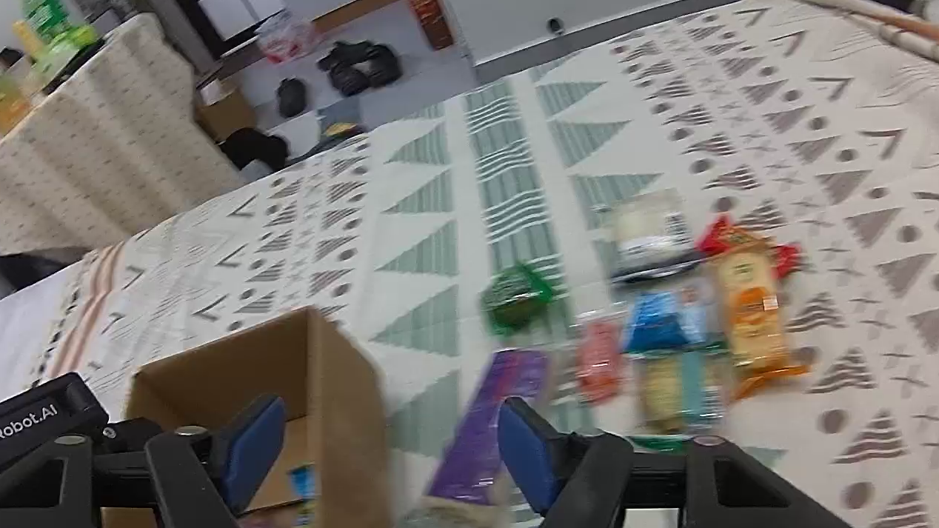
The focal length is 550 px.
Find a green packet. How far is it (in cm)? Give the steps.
Location: (520, 294)
Edge pixels: (488, 319), (541, 276)
Size in pixels = sqrt((541 - 488)**2 + (319 - 276)**2) = 68 px
Physical size ~ 4.4 cm
Depth = focal length * physical size / size in pixels = 550 * 4.4 / 68 = 35.6 cm
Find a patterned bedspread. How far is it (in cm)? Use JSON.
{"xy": [779, 113], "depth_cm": 36.5}
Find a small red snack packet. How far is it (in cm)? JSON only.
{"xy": [597, 358], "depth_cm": 29.9}
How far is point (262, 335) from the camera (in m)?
0.325
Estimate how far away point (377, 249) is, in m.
0.495
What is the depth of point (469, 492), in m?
0.267
